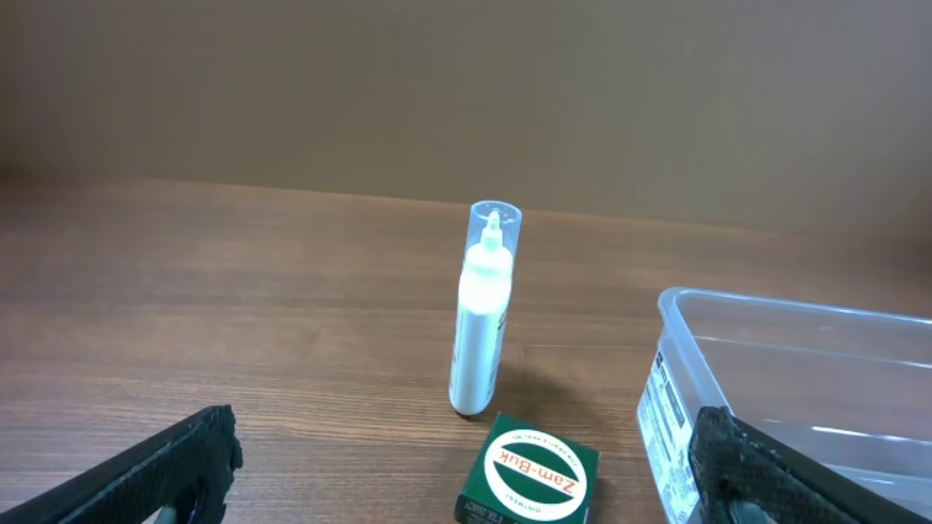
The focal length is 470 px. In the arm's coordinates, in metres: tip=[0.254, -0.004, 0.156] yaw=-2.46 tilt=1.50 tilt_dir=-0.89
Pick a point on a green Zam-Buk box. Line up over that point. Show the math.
Green Zam-Buk box: at (532, 473)
Going straight down, the gripper lands: below the image
Gap right in the image ≈ 0.052 m
Gap up in the image ≈ 0.099 m
Image right, in the arm's axes = (cos(yaw), sin(yaw)) = (cos(-2.46), sin(-2.46)) = (-0.777, -0.630)
Image up, in the arm's axes = (-sin(yaw), cos(yaw)) = (0.630, -0.777)
Move = gap right · image right + gap up · image up = 0.052 · (-0.777, -0.630) + 0.099 · (0.630, -0.777) = (0.022, -0.110) m
Goal = tip + move = (0.254, -0.004) + (0.022, -0.110) = (0.276, -0.114) m
Length of the move = √(0.022² + (-0.110)²) = 0.112 m
Lined up already (within 0.02 m)? 0.112 ≥ 0.02, so no
